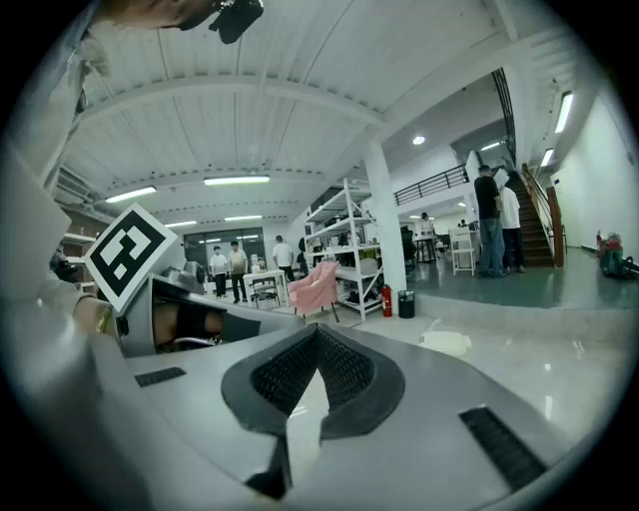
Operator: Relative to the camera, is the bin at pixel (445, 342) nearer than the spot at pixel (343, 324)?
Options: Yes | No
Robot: Yes
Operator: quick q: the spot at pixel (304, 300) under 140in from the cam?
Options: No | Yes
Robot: Yes
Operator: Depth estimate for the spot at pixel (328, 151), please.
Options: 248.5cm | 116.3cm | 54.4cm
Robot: 248.5cm
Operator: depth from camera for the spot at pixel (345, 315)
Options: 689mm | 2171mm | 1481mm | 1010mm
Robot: 2171mm
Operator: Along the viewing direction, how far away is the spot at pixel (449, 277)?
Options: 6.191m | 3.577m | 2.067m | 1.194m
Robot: 2.067m
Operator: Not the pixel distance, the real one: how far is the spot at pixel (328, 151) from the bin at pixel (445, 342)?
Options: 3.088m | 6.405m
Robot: 3.088m
